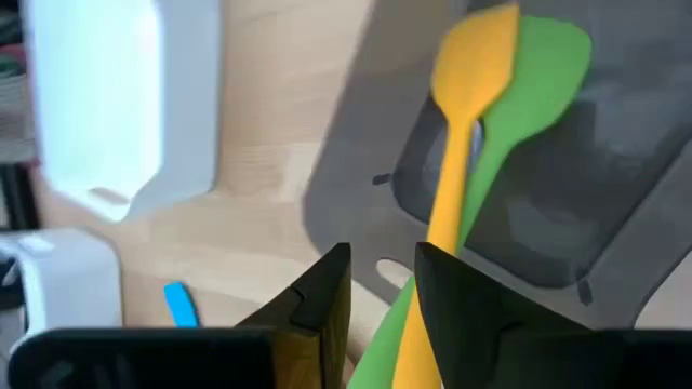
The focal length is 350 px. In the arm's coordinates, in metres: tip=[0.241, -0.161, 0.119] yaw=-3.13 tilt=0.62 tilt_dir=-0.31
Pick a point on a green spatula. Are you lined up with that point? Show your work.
Green spatula: at (542, 75)
Spot straight below the gripper: (429, 228)
Gap right in the picture: about 0.031 m
Gap up in the picture: about 0.065 m
Picture right, in the arm's axes = (cos(yaw), sin(yaw)) = (cos(-3.13), sin(-3.13)) = (-1.000, -0.012)
Picture up, in the arm's axes = (-sin(yaw), cos(yaw)) = (0.012, -1.000)
Move = gap right * picture right + gap up * picture up = 0.031 * (-1.000, -0.012) + 0.065 * (0.012, -1.000) = (-0.030, -0.065) m
Goal = tip + move = (0.241, -0.161) + (-0.030, -0.065) = (0.211, -0.226) m
Distance to move = sqrt((-0.030)^2 + (-0.065)^2) = 0.072 m
Lined up (within 0.02 m)? 0.072 >= 0.02, so no
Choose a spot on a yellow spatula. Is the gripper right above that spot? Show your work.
Yellow spatula: at (466, 103)
Spot straight below the gripper: (429, 228)
Gap right in the picture: about 0.003 m
Gap up in the picture: about 0.053 m
Picture right, in the arm's axes = (cos(yaw), sin(yaw)) = (cos(-3.13), sin(-3.13)) = (-1.000, -0.012)
Picture up, in the arm's axes = (-sin(yaw), cos(yaw)) = (0.012, -1.000)
Move = gap right * picture right + gap up * picture up = 0.003 * (-1.000, -0.012) + 0.053 * (0.012, -1.000) = (-0.002, -0.053) m
Goal = tip + move = (0.241, -0.161) + (-0.002, -0.053) = (0.239, -0.214) m
Distance to move = sqrt((-0.002)^2 + (-0.053)^2) = 0.053 m
Lined up (within 0.02 m)? 0.053 >= 0.02, so no
